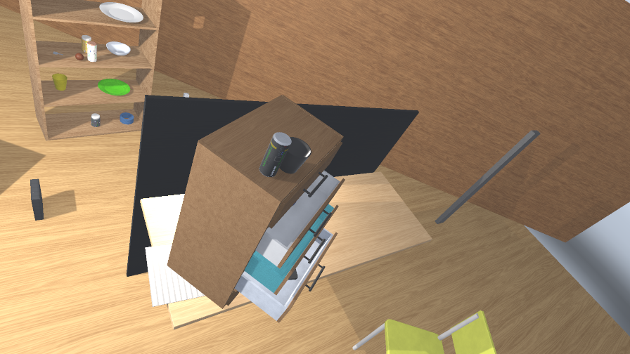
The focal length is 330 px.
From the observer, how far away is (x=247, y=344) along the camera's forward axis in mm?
2113

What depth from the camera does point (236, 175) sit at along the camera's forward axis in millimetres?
952

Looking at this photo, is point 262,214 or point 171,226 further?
point 171,226

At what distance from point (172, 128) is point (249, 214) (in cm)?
64.6

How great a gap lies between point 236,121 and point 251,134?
0.07 metres

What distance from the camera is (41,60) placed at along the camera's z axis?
216.1 centimetres

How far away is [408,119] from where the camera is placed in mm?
2262

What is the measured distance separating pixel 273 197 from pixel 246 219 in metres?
0.15

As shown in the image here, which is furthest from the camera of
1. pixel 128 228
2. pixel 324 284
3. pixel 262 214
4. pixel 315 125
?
pixel 324 284

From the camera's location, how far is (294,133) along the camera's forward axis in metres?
1.18

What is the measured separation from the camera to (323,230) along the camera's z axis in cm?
155.2

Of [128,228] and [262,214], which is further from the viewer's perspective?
[128,228]

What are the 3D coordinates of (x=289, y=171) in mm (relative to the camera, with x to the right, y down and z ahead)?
(-78, -18, 1012)

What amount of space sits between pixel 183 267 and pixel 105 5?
2031 mm

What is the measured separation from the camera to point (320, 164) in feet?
3.75

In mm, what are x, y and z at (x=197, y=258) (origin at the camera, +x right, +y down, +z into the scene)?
(-439, 305, 1255)

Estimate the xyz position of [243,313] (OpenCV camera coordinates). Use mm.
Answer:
(-477, 915, 2237)

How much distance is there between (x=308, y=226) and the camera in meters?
1.11

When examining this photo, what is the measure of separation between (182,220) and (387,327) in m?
1.50

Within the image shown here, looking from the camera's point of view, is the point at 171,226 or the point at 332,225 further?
the point at 332,225

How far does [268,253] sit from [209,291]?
426 millimetres

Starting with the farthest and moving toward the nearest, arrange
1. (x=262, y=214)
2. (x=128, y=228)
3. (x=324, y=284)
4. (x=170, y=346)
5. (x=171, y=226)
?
(x=324, y=284), (x=128, y=228), (x=170, y=346), (x=171, y=226), (x=262, y=214)

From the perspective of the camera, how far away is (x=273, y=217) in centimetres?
98.6
